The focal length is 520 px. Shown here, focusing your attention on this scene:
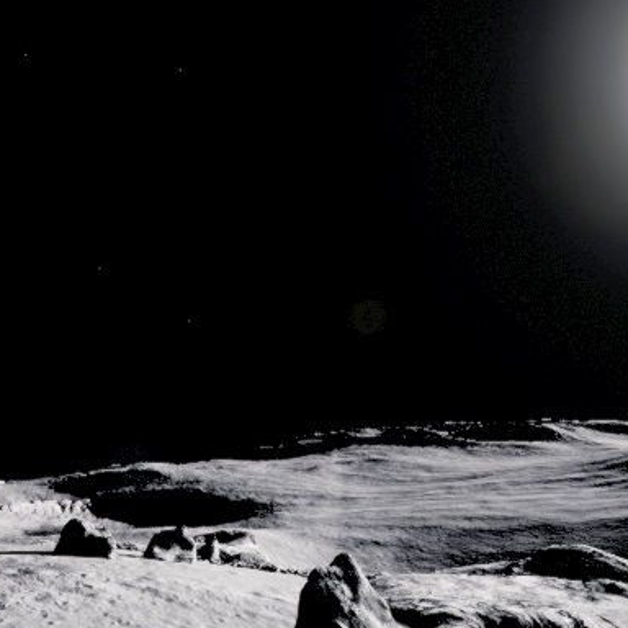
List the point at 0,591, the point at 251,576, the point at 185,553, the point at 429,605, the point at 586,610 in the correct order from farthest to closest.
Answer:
the point at 185,553
the point at 251,576
the point at 586,610
the point at 429,605
the point at 0,591

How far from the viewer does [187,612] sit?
1474cm

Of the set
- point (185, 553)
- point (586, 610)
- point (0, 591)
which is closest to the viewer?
point (0, 591)

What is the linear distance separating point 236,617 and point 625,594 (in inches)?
866

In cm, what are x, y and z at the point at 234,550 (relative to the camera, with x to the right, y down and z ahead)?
(-1004, 3006, 6102)

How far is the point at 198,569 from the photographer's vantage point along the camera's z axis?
1010 inches

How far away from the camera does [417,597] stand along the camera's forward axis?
20082 mm

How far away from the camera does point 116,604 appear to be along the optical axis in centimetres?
1464

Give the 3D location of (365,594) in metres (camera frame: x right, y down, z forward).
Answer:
(1.34, 7.65, 13.26)

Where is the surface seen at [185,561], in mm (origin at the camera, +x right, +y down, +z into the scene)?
(-8155, 15898, 30463)

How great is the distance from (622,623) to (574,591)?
586 centimetres

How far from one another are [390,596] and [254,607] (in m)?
9.06

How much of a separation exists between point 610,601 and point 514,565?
9959 millimetres

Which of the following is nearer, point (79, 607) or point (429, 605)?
point (79, 607)

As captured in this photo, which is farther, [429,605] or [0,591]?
[429,605]

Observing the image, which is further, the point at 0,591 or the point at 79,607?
the point at 0,591

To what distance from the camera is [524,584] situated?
2692cm

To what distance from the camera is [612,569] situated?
2956 cm

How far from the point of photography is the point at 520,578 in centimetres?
2848

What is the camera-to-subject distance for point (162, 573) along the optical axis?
72.5 ft

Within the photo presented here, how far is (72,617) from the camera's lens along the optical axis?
1271 centimetres

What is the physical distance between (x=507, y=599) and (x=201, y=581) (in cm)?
1415

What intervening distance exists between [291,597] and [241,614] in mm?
4950
